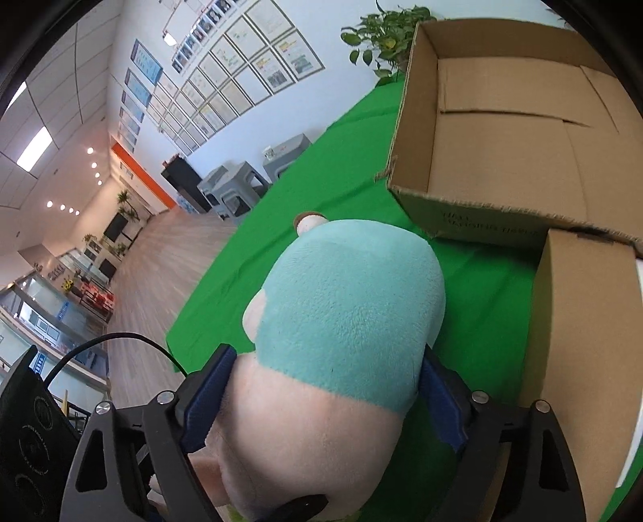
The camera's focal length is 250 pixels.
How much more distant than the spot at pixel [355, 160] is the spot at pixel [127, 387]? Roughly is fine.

1.7 m

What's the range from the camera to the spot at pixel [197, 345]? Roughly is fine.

0.4 m

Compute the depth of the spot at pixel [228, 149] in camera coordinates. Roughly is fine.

2.4 m

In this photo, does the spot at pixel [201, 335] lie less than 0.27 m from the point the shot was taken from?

no

